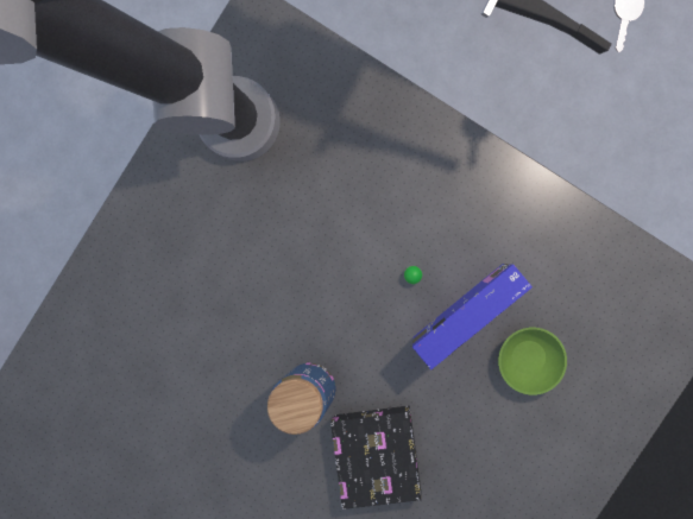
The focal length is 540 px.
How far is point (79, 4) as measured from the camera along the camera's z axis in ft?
1.466

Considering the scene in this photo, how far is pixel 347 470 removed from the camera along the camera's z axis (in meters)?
0.739

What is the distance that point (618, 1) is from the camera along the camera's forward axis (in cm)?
45.6

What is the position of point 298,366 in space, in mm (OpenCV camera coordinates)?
(-65, 151, 762)

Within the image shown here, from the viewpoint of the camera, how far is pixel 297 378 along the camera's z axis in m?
0.690

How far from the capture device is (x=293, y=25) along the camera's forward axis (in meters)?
0.784

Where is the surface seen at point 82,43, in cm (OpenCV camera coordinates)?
(-21.0, -17.3, 45.9)

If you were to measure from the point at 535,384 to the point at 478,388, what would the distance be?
0.080m

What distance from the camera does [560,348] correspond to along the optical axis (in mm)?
707

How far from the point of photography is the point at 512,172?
742mm

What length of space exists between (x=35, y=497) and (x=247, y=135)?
618 mm

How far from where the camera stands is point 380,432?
733mm

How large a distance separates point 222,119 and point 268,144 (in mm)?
166

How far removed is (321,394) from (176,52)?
42.3 cm

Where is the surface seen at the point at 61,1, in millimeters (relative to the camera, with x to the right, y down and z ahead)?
(-212, -193, 431)

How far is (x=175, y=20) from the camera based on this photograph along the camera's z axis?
177.7cm

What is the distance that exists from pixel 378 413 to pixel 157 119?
46.2 cm

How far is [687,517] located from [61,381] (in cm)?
105.6
